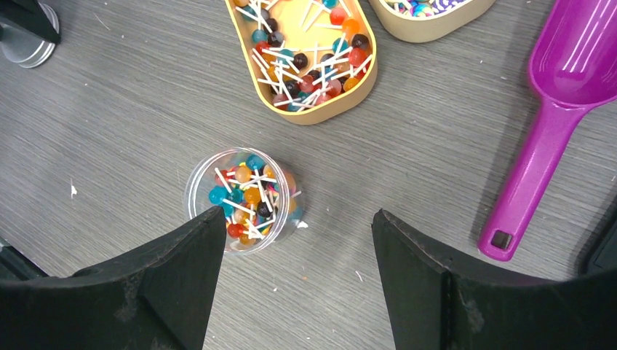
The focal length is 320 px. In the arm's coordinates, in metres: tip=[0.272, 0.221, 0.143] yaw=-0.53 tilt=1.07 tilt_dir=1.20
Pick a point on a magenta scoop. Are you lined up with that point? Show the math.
Magenta scoop: at (572, 61)
Going straight down, the gripper lands at: (342, 224)
Error right in the picture ≈ 0.169 m
Error up in the picture ≈ 0.109 m
Picture right, in the arm's axes = (cos(yaw), sin(yaw)) = (cos(-0.53), sin(-0.53)) = (0.863, -0.506)
Picture up, in the arm's axes = (-sin(yaw), cos(yaw)) = (0.506, 0.863)
Move = error right × picture right + error up × picture up = 0.169 × (0.863, -0.506) + 0.109 × (0.506, 0.863) = (0.201, 0.009) m
Goal = tip + move = (0.272, 0.221) + (0.201, 0.009) = (0.473, 0.230) m
Length of the move = √(0.201² + 0.009²) = 0.201 m
Lined up (within 0.02 m)? 0.201 ≥ 0.02, so no
